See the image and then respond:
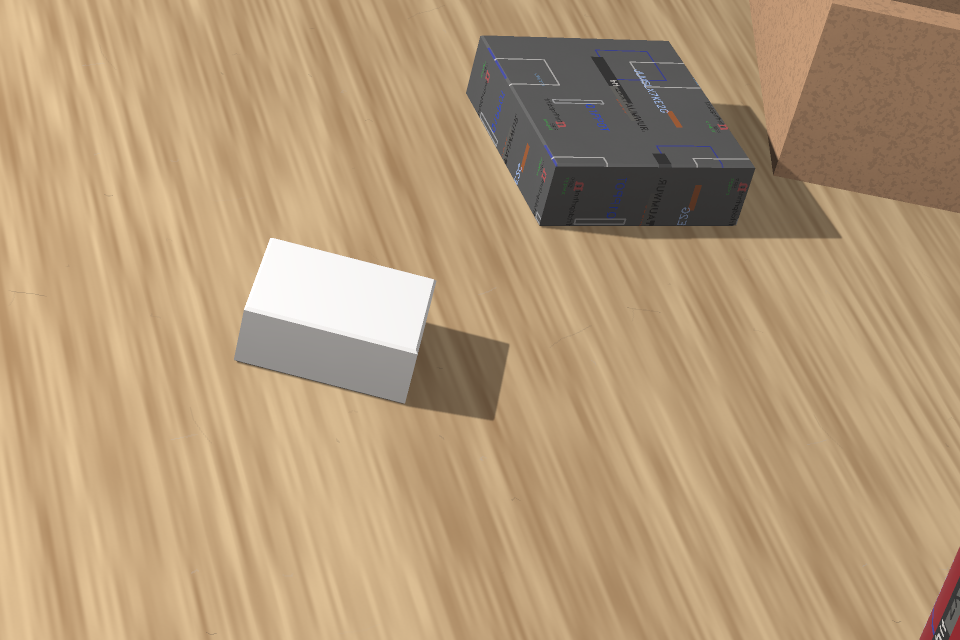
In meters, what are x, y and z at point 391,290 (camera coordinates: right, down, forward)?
(-0.028, -0.009, 0.792)

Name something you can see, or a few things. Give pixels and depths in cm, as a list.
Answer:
- box (607, 132): 89.0 cm

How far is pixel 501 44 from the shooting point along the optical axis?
36.43 inches

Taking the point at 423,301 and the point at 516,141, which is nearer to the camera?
the point at 423,301

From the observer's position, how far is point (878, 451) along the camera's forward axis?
81.7cm

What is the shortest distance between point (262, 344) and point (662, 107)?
0.692 ft

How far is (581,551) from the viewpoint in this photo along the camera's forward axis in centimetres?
74.3

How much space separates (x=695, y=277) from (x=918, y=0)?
27.0cm

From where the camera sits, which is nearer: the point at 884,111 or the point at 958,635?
the point at 958,635

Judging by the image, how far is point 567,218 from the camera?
2.894 feet

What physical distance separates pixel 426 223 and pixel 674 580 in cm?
18.3

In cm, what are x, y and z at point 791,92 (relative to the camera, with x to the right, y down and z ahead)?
(11.7, -8.5, 94.1)

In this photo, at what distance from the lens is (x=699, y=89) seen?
3.053ft

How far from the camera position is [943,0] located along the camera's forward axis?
1093 mm

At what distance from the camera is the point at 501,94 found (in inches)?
35.84

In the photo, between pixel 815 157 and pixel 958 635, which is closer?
pixel 958 635

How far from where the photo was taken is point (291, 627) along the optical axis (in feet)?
2.261

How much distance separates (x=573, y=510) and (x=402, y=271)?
10.1 cm
